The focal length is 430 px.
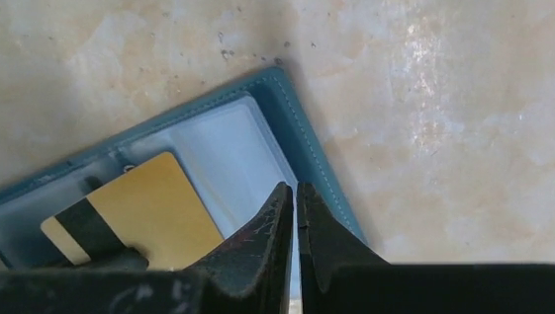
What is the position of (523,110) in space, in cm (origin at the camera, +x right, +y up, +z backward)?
(10.2, 1.9, -16.9)

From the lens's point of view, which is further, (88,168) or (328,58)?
(88,168)

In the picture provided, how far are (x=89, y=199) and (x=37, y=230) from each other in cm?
5.1

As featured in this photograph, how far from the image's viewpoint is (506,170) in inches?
7.10

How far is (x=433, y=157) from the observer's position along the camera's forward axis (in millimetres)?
180

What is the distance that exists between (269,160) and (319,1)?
6.8cm

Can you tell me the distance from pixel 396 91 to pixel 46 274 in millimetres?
154

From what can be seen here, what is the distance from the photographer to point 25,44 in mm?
174

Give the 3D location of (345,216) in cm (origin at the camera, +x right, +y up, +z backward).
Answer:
(3.1, -2.7, -19.5)

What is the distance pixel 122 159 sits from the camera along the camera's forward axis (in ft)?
0.622

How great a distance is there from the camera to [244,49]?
0.168 metres

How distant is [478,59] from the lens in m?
0.162

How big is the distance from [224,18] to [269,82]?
3.0 cm

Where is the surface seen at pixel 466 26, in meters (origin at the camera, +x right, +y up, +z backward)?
(0.073, 0.050, -0.157)

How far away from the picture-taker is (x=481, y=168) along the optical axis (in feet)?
0.592

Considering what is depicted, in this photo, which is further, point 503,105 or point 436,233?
point 436,233

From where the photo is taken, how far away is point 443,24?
0.157 m

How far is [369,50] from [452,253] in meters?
0.105

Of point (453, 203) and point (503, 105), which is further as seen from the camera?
point (453, 203)

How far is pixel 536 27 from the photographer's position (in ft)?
0.508
